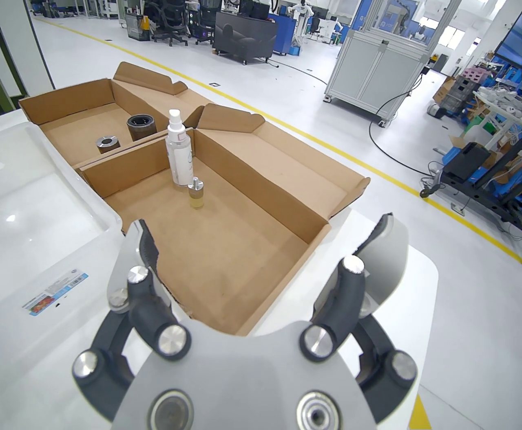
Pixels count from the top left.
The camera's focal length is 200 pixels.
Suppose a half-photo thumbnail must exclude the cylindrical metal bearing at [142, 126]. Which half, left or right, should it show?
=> right
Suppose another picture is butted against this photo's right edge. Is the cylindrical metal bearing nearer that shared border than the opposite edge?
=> no
